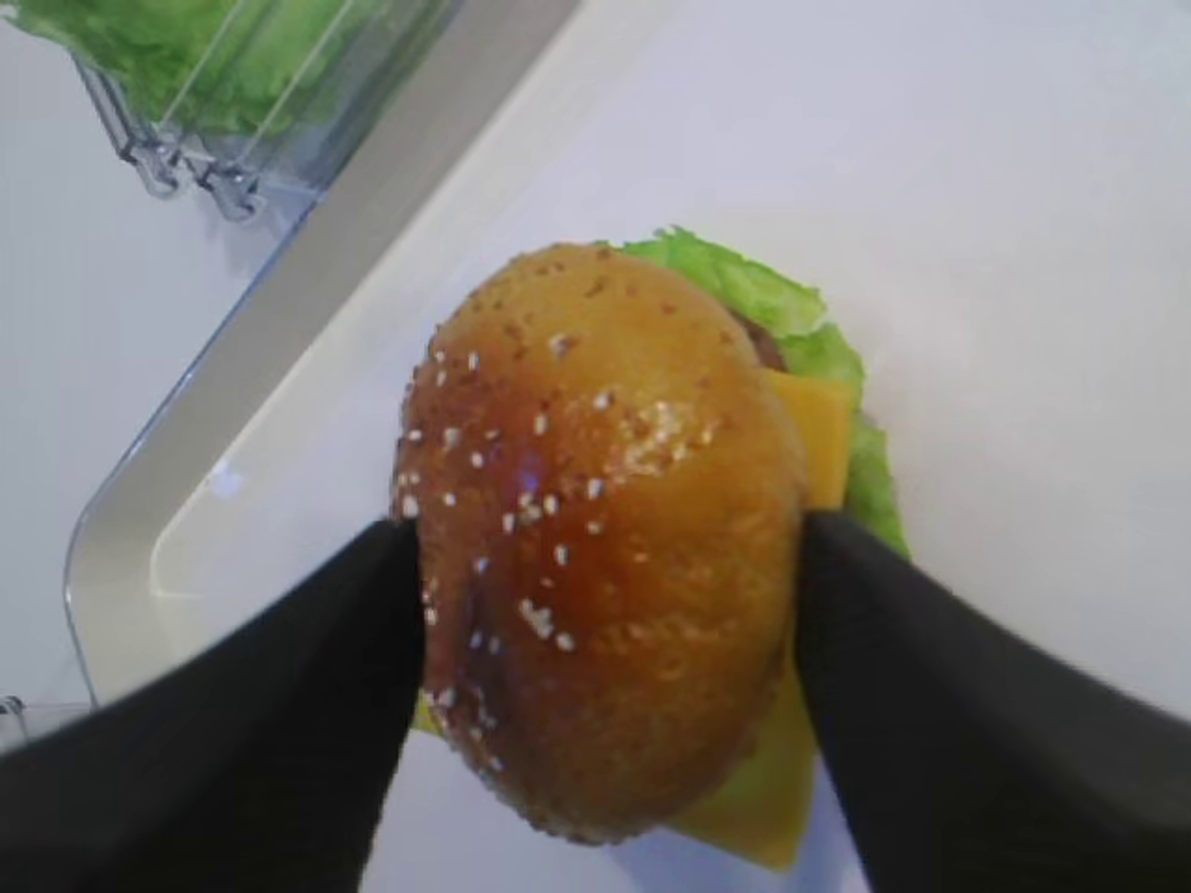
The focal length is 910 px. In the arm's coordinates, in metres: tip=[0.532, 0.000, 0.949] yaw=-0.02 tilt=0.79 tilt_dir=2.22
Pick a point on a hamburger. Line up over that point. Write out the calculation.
Hamburger: at (602, 540)
Spot straight below the gripper: (604, 614)
Gap right in the image ≈ 0.008 m
Gap up in the image ≈ 0.008 m
Image right, in the arm's axes = (cos(yaw), sin(yaw)) = (cos(-0.02), sin(-0.02)) = (1.000, -0.020)
Image up, in the arm's axes = (-sin(yaw), cos(yaw)) = (0.020, 1.000)
Move = gap right × image right + gap up × image up = 0.008 × (1.000, -0.020) + 0.008 × (0.020, 1.000) = (0.008, 0.008) m
Target = tip + move = (0.532, 0.000) + (0.008, 0.008) = (0.540, 0.008) m
Distance to move = √(0.008² + 0.008²) = 0.011 m
Lined up already (within 0.02 m)? 0.011 < 0.02, so yes
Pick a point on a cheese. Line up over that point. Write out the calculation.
Cheese: at (775, 782)
Spot straight below the gripper: (604, 614)
Gap right in the image ≈ 0.007 m
Gap up in the image ≈ -0.027 m
Image right, in the arm's axes = (cos(yaw), sin(yaw)) = (cos(-0.02), sin(-0.02)) = (1.000, -0.020)
Image up, in the arm's axes = (-sin(yaw), cos(yaw)) = (0.020, 1.000)
Move = gap right × image right + gap up × image up = 0.007 × (1.000, -0.020) + (-0.027) × (0.020, 1.000) = (0.006, -0.027) m
Target = tip + move = (0.532, 0.000) + (0.006, -0.027) = (0.538, -0.027) m
Distance to move = √(0.006² + (-0.027)²) = 0.028 m
Lined up already (within 0.02 m)? 0.028 ≥ 0.02, so no
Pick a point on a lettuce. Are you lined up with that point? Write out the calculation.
Lettuce: at (793, 319)
Spot straight below the gripper: (604, 614)
Gap right in the image ≈ 0.010 m
Gap up in the image ≈ 0.053 m
Image right, in the arm's axes = (cos(yaw), sin(yaw)) = (cos(-0.02), sin(-0.02)) = (1.000, -0.020)
Image up, in the arm's axes = (-sin(yaw), cos(yaw)) = (0.020, 1.000)
Move = gap right × image right + gap up × image up = 0.010 × (1.000, -0.020) + 0.053 × (0.020, 1.000) = (0.011, 0.053) m
Target = tip + move = (0.532, 0.000) + (0.011, 0.053) = (0.543, 0.053) m
Distance to move = √(0.011² + 0.053²) = 0.054 m
Lined up (within 0.02 m)? 0.054 ≥ 0.02, so no
